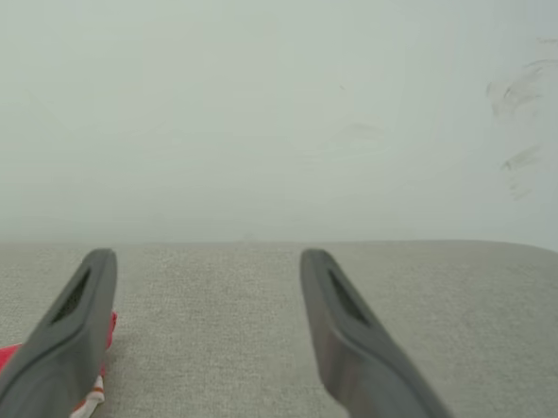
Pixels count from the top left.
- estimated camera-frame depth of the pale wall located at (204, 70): 22.3 in.
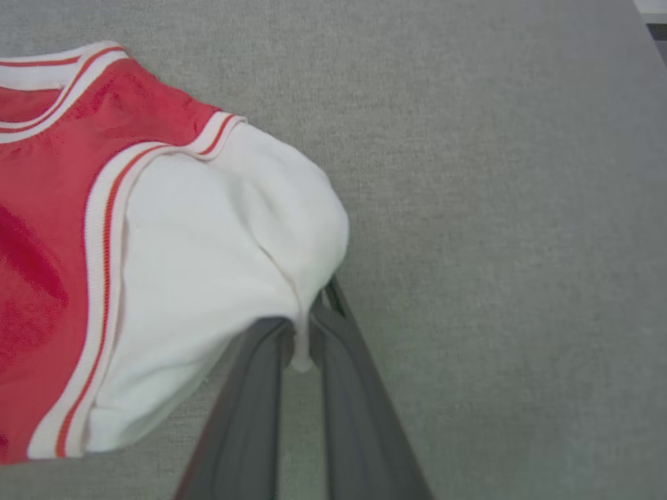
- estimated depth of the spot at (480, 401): 6.2 in.
